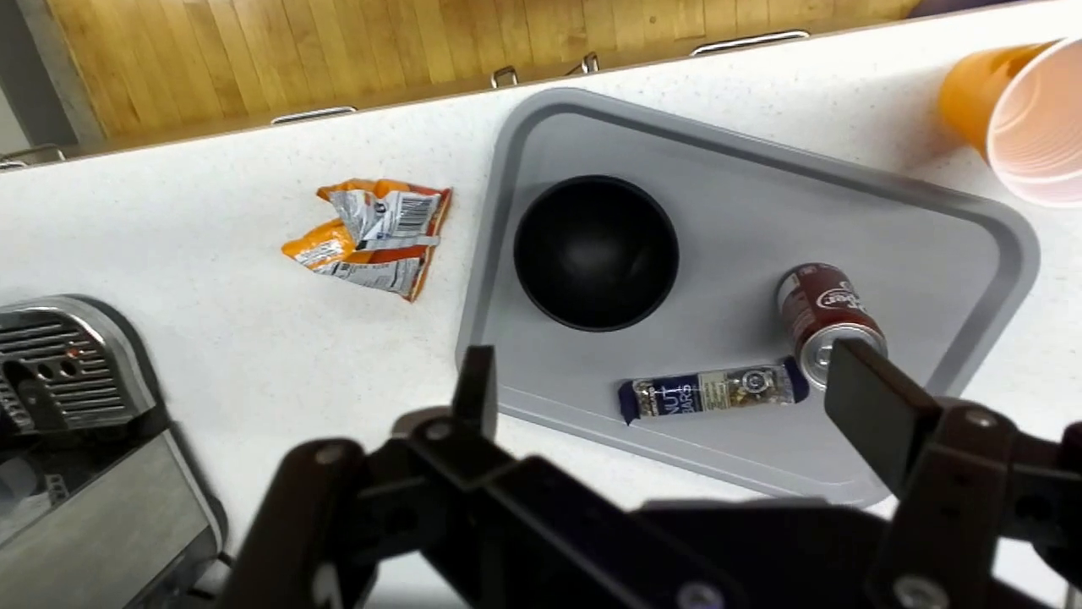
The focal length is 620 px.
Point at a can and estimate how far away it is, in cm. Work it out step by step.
Position in the image: (821, 307)
Edges: (791, 338), (860, 301)
Span in pixels = √((860 - 791)² + (338 - 301)²) = 78 px
Actual span ≈ 5.2 cm
Depth = focal length · actual span / span in pixels = 620 · 5.2 / 78 = 41.3 cm
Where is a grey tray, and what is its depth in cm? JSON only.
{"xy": [772, 205], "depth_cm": 47.8}
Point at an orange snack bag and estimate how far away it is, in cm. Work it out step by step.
Position in the image: (369, 248)
Edges: (349, 280), (380, 180)
Span in pixels = √((380 - 349)² + (280 - 180)²) = 105 px
Actual span ≈ 8.7 cm
Depth = focal length · actual span / span in pixels = 620 · 8.7 / 105 = 51.4 cm
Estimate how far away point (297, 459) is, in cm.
10.5
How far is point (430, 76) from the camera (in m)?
1.35
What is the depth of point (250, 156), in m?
0.54
